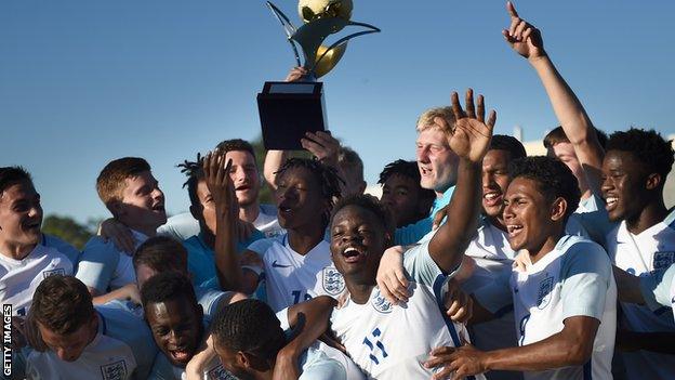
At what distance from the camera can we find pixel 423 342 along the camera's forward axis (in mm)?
5082

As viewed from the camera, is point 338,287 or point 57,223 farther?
point 57,223

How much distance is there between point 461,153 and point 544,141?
306 cm

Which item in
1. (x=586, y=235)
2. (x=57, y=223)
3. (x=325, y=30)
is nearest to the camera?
(x=586, y=235)

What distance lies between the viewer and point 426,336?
5.09 metres

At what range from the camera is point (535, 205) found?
17.8 ft

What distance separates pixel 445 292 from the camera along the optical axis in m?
5.10

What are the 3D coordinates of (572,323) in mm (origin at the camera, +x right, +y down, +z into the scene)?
(1097, 620, 4969)

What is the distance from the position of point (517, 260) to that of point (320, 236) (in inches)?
56.6

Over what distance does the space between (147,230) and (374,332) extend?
9.32 ft

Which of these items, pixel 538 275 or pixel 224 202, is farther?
pixel 224 202

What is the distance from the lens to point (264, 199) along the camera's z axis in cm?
3466

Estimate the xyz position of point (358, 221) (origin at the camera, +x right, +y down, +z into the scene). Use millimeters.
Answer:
(105, 156, 5301)

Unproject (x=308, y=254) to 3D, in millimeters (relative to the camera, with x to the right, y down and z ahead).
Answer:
(-175, 396, 6504)

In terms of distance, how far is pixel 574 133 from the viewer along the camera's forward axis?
6480mm

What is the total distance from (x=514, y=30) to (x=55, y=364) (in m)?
3.38

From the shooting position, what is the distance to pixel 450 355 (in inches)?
196

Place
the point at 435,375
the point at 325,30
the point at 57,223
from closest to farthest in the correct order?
the point at 435,375 → the point at 325,30 → the point at 57,223

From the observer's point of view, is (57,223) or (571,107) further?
(57,223)

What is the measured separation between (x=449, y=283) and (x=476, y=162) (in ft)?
2.35

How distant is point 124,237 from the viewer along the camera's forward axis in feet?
23.7

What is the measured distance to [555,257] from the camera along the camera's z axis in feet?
17.6

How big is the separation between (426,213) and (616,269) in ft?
7.10
